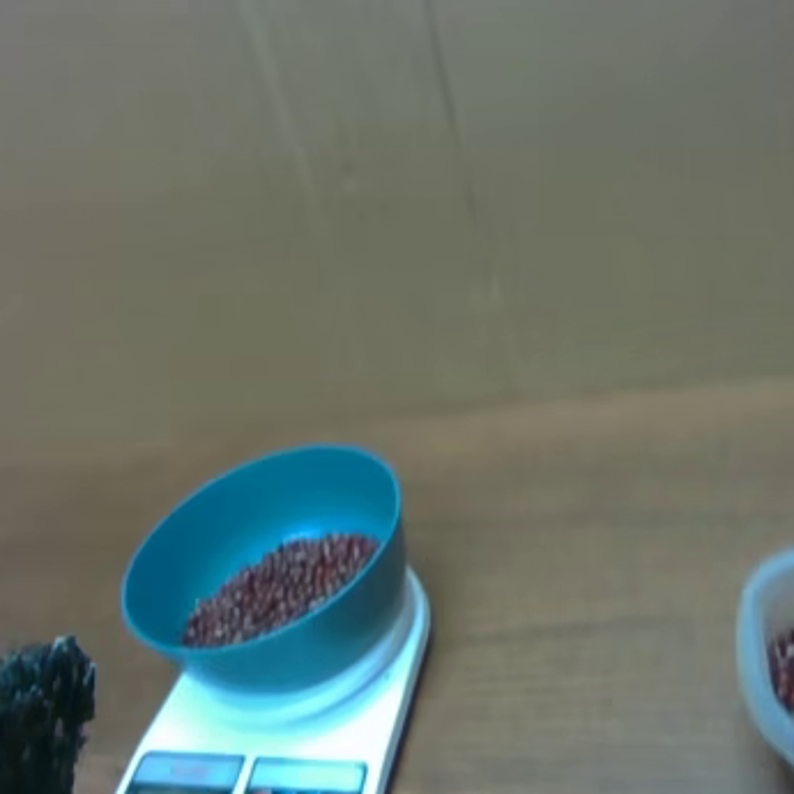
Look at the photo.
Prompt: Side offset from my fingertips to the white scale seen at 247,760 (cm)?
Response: About 11.5 centimeters to the left.

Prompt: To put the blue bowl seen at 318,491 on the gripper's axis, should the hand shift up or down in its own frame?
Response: It's down in the gripper's frame.

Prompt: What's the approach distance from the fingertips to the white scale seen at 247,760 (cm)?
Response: About 21.3 centimeters along the axis.

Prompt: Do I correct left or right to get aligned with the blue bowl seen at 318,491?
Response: Left, as far as I can tell.

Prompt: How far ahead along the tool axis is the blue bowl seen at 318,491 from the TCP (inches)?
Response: 14.2 inches in the pointing direction.

